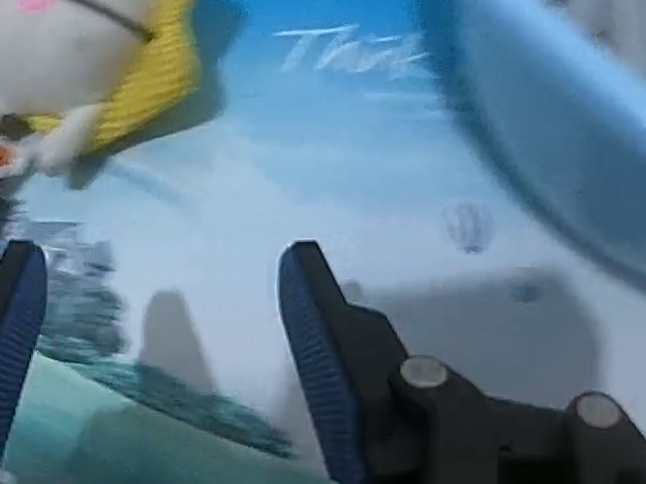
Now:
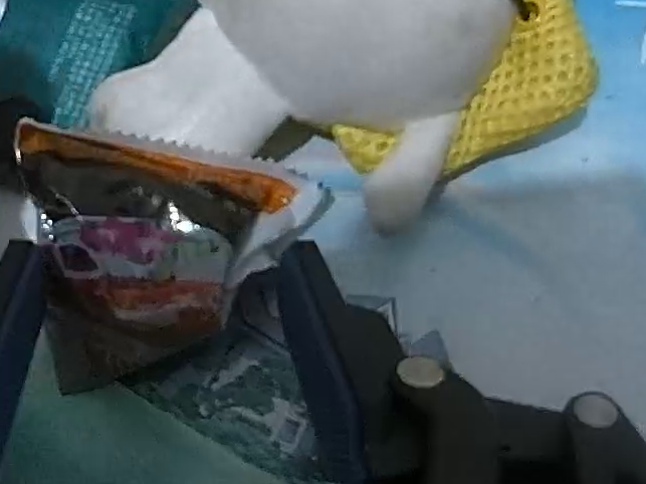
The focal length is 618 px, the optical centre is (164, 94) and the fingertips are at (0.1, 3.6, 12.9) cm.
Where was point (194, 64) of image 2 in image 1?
out of view
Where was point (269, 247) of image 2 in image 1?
out of view
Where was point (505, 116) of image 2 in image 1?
[134, 103]
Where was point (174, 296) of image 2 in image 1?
out of view
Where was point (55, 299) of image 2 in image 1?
out of view
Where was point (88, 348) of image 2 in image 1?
out of view
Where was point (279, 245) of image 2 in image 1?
[1, 182]
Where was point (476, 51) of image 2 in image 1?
[95, 61]
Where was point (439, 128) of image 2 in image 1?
[85, 112]
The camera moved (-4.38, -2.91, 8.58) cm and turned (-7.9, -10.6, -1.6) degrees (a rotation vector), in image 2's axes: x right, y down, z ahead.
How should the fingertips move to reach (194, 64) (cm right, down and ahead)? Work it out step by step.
In image 1: out of view, so can't triangulate
Depth by eye ≈ 14.3 cm
Right of the camera = (x − centre x) × depth / focal length = (194 − 164) × 14.3 / 618 = 0.7 cm
Down from the camera = (y − centre y) × depth / focal length = (64 − 94) × 14.3 / 618 = -0.7 cm
Offset = (right, down, depth) − fingertips = (0.7, -0.7, 14.3) − (0.1, 3.6, 12.9) = (0.6, -4.3, 1.4) cm
Is that point where the fingertips would close? no
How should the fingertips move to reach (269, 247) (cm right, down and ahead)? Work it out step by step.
In image 1: out of view, so can't triangulate
Depth by eye ≈ 12.4 cm
Right of the camera ≈ 2.2 cm
Down from the camera ≈ 3.2 cm
Offset = (right, down, depth) − fingertips = (2.2, 3.2, 12.4) − (0.1, 3.6, 12.9) = (2.1, -0.4, -0.5) cm
Is that point where the fingertips would close? maybe
